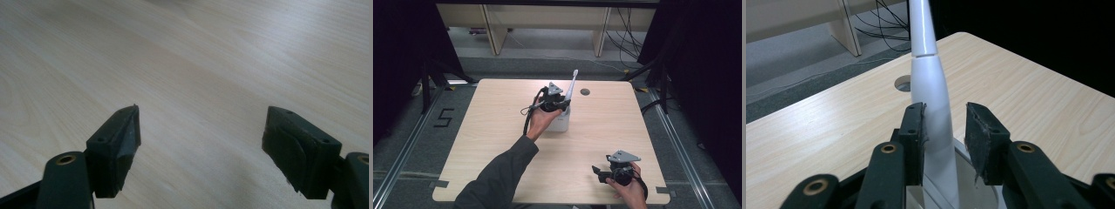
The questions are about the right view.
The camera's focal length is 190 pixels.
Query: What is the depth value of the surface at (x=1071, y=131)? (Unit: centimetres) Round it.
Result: Maybe 28 centimetres.
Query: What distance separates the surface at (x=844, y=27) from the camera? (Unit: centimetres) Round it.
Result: The surface at (x=844, y=27) sits about 149 centimetres away.
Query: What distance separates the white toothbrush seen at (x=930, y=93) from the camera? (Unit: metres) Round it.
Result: Maybe 0.09 metres.
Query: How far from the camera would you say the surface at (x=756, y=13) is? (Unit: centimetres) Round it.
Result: Roughly 106 centimetres.
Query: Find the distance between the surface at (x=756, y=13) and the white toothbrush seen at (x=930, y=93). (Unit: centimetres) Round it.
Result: About 146 centimetres, straight-line.
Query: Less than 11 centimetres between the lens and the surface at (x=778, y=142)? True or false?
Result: false
